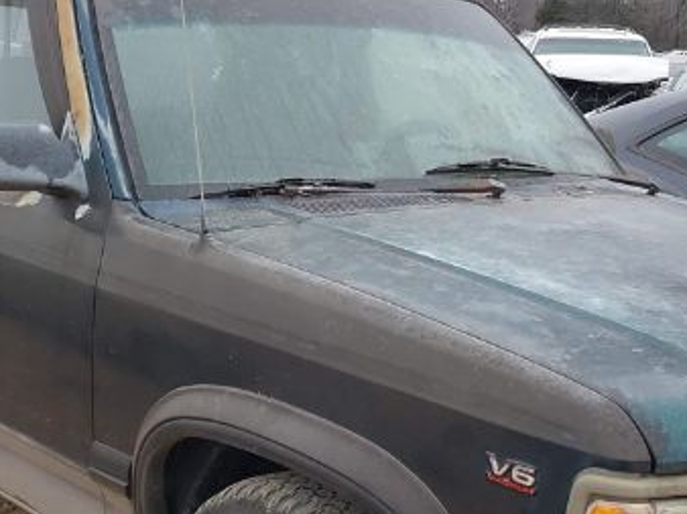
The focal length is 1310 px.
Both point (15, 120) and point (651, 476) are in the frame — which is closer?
point (651, 476)

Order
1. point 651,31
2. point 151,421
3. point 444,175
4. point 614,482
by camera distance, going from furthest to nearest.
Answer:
point 651,31
point 444,175
point 151,421
point 614,482

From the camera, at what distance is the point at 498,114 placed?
3.74 m

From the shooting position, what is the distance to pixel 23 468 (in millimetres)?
3346

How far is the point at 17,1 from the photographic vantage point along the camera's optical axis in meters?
3.48

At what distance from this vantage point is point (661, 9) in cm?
6250

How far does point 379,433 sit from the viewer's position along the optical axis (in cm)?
226

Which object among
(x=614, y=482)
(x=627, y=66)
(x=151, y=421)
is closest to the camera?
(x=614, y=482)

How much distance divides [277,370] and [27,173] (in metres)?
0.81

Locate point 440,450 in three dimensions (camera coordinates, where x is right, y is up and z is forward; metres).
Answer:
(0.16, -0.32, 2.16)

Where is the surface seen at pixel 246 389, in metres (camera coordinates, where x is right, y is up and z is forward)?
(-0.19, -0.26, 2.53)

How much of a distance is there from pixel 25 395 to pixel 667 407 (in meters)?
1.76

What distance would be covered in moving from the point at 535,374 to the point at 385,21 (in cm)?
184

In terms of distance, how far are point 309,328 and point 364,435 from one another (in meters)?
0.25

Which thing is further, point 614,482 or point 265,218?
point 265,218

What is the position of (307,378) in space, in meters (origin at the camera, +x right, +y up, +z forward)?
(-0.07, -0.23, 2.41)

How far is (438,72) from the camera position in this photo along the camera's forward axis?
3.68 metres

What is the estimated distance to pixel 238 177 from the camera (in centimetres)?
307

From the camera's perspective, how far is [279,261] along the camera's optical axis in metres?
2.61

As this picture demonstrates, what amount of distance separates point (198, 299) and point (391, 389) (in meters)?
0.57

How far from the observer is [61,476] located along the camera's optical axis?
3.17 m

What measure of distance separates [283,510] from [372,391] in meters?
0.32

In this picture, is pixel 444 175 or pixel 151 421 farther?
pixel 444 175
